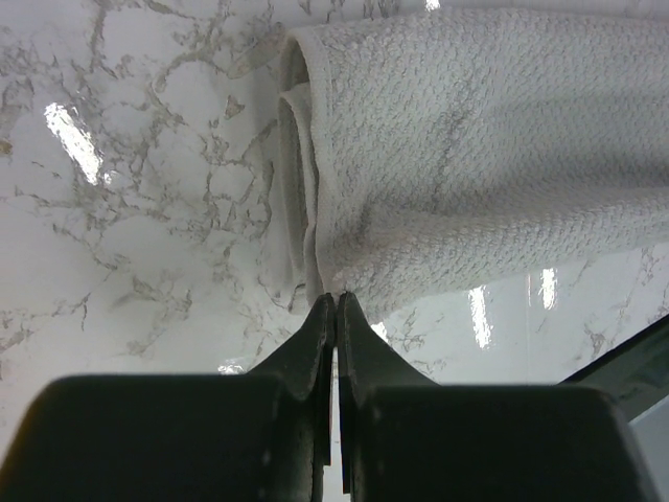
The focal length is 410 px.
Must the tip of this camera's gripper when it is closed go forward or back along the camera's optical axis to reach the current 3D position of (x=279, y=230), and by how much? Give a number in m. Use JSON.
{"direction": "forward", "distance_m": 0.030}

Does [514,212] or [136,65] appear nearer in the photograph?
[136,65]

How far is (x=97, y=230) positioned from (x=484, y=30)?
0.171 m

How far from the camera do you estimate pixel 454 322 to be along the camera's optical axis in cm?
24.9

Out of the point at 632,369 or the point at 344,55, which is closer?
the point at 344,55

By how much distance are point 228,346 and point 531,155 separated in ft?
0.561

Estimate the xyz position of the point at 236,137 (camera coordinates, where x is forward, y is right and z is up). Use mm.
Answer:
(156, -40, 44)

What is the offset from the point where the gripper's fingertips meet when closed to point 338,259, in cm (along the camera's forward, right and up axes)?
(0.9, 0.1, 1.6)

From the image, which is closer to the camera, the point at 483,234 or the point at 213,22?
the point at 213,22

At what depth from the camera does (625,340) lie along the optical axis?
34.8cm

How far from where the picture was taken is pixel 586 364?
0.338m

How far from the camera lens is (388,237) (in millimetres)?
162

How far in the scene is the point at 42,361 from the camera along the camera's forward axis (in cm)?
16.2

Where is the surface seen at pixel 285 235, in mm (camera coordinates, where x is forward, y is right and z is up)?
(181, -24, 7)

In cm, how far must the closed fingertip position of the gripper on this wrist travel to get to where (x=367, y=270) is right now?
1.7

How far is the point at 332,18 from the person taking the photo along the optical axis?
0.151m

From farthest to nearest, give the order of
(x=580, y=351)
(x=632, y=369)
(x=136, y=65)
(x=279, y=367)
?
(x=632, y=369), (x=580, y=351), (x=136, y=65), (x=279, y=367)

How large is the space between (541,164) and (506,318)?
0.111 m

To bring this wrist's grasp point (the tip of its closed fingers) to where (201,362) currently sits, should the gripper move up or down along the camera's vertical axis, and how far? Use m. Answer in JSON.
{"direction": "down", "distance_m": 0.033}

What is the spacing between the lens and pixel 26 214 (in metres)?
0.139

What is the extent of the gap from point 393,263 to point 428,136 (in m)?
0.058

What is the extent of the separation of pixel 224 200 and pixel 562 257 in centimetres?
15.9

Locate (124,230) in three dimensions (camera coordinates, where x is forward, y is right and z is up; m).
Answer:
(0.154, -0.081, 0.008)

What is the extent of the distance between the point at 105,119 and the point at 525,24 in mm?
170

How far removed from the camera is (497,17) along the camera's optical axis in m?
0.167

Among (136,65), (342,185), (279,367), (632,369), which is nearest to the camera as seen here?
(279,367)

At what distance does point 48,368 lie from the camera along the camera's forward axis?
0.164 metres
